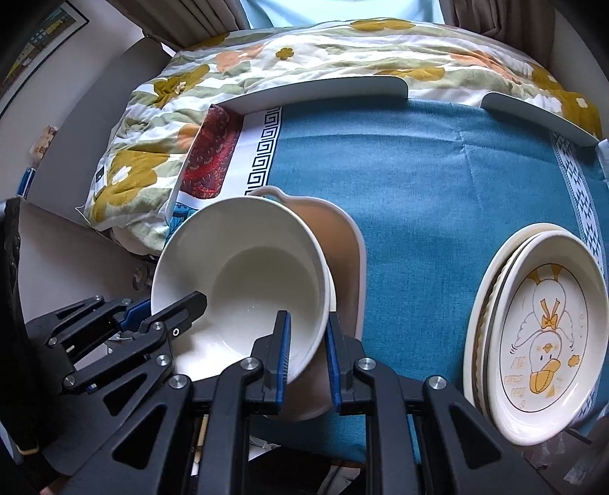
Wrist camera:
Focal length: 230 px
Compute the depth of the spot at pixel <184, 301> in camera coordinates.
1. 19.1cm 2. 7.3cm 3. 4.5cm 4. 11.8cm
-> 4
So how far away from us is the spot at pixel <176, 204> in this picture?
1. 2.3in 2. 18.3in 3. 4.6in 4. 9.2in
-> 4
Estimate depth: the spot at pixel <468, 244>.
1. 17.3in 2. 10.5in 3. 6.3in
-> 3
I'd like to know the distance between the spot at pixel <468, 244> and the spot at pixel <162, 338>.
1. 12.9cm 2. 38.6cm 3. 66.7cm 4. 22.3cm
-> 4
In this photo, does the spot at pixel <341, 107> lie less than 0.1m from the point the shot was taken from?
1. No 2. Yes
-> 1
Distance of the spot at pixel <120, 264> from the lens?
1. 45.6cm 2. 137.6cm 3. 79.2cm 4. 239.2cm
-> 3
